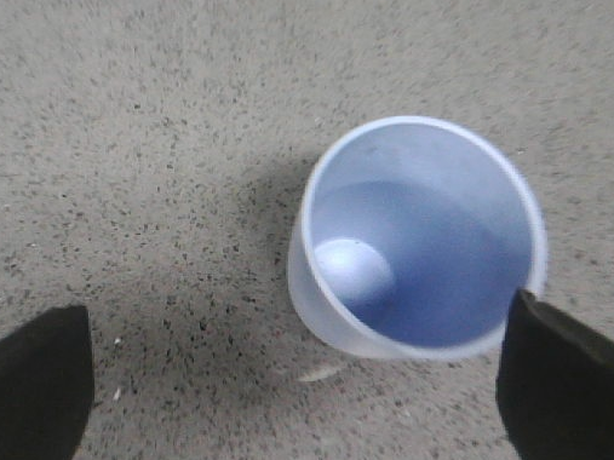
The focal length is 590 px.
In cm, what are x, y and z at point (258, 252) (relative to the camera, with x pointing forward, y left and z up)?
(28.2, 2.3, -1.1)

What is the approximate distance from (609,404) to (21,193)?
10.10 inches

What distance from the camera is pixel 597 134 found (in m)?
0.336

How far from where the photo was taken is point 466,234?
224 millimetres

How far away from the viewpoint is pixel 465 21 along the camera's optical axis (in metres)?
0.344

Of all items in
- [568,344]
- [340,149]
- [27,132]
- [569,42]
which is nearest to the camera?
[568,344]

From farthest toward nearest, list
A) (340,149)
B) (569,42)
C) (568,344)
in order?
(569,42), (340,149), (568,344)

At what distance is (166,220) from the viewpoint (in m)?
0.278

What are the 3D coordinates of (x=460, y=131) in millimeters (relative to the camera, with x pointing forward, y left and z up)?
(197, -51, 33)

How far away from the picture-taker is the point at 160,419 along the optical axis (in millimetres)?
254

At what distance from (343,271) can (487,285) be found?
9.0cm

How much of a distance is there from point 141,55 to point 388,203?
151 mm

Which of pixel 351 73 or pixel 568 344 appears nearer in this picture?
pixel 568 344

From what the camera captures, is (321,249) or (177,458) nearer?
(177,458)

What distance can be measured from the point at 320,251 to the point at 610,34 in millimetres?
231

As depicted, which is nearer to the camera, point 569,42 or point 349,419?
point 349,419

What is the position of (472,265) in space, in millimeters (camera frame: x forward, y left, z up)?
(220, -61, -13)

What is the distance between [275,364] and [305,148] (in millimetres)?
108

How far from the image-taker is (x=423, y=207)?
0.241m

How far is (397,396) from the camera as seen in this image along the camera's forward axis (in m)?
0.275

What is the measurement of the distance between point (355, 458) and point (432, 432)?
0.123 ft

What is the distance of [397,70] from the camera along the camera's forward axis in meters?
0.324

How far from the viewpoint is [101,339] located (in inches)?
10.15
